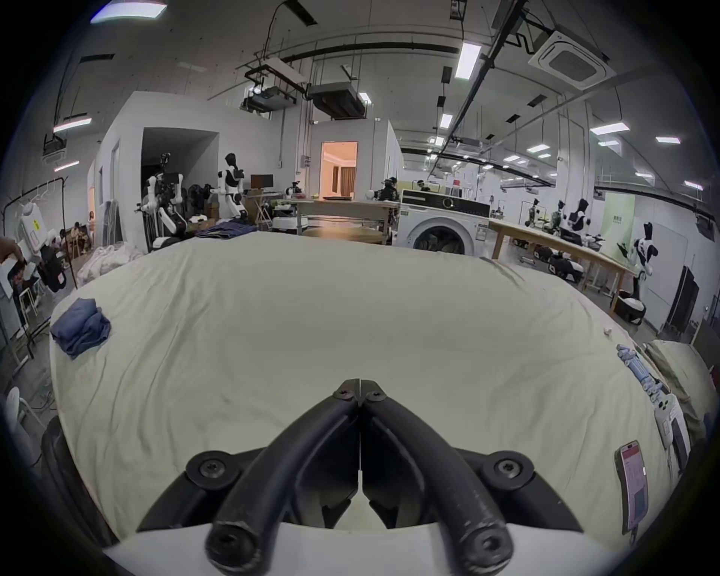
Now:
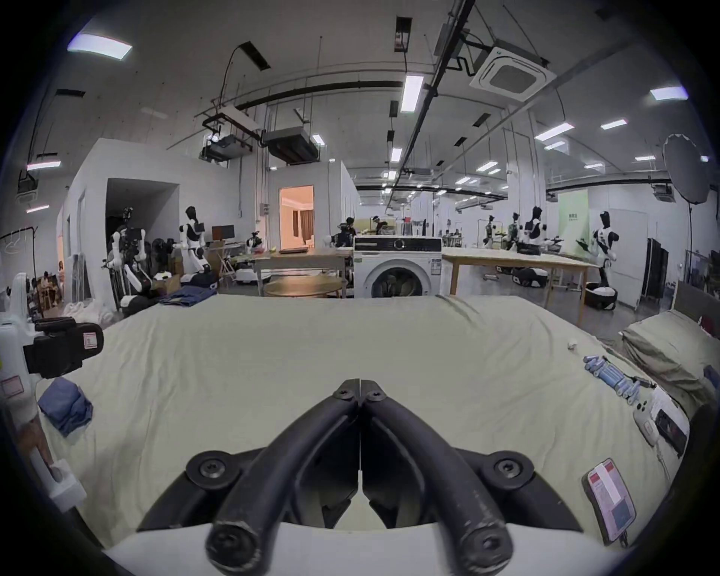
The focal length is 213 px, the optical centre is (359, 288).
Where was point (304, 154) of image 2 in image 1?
[350, 110]
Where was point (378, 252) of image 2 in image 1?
[425, 208]
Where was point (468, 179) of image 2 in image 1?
[516, 158]
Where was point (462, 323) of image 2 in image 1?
[507, 285]
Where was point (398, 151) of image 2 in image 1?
[448, 117]
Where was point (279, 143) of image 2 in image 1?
[325, 96]
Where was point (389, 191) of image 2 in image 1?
[434, 158]
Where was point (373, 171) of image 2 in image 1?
[420, 135]
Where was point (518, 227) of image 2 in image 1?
[562, 216]
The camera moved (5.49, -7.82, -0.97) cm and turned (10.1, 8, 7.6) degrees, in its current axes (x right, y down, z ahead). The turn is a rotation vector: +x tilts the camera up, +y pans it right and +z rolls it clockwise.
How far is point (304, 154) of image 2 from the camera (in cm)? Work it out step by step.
Same point in image 1: (350, 110)
Lens distortion: too large to triangulate
Estimated depth ≈ 500.0 cm
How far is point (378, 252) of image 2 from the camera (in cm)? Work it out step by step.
Same point in image 1: (425, 208)
Lens distortion: small
Without the rotation = (425, 208) rotated by (-10.1, -8, -7.6) degrees = (383, 245)
Shift in y = 245 - 252 = -7 px, too small to triangulate
Estimated depth ≈ 133.9 cm
